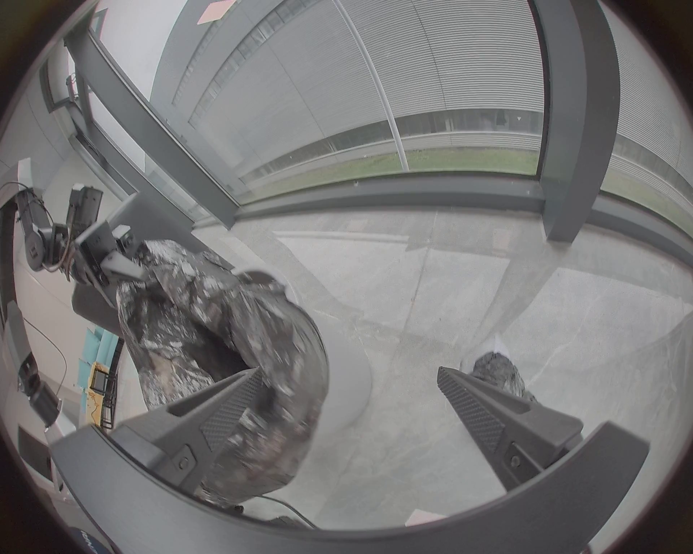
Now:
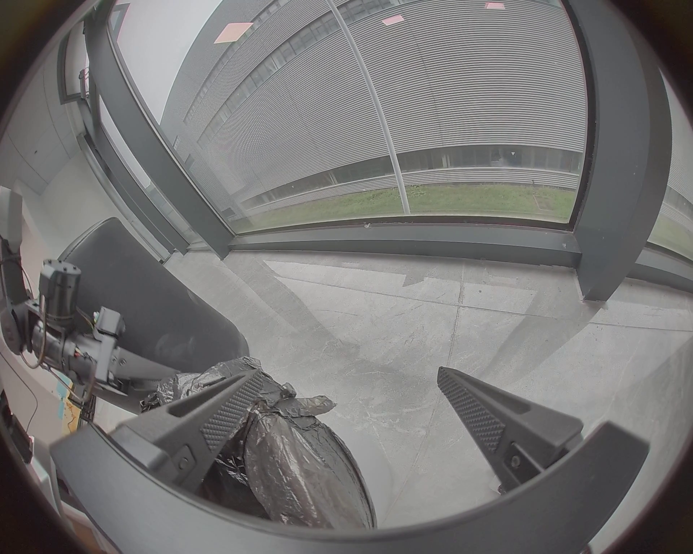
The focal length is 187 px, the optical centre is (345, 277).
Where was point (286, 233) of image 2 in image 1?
[287, 198]
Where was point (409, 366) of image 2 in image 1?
[390, 292]
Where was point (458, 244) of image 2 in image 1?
[435, 194]
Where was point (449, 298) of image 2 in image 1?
[426, 239]
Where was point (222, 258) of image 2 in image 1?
[229, 227]
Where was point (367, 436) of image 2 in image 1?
[357, 349]
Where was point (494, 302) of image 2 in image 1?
[465, 241]
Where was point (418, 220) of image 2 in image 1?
[401, 176]
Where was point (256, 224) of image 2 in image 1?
[258, 194]
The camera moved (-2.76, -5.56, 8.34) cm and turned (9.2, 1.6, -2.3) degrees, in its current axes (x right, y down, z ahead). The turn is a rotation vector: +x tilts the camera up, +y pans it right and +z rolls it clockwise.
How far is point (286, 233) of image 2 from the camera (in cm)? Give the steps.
Match in image 1: (287, 198)
Lens distortion: small
Without the rotation = (287, 198) rotated by (-9.2, -1.6, 2.3) degrees = (287, 229)
Parallax in y = 229 − 233 = -4 px, too small to triangulate
Depth by eye ≈ 71.2 cm
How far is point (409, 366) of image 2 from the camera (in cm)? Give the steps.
Match in image 1: (390, 292)
Lens distortion: too large to triangulate
Depth by eye ≈ 28.9 cm
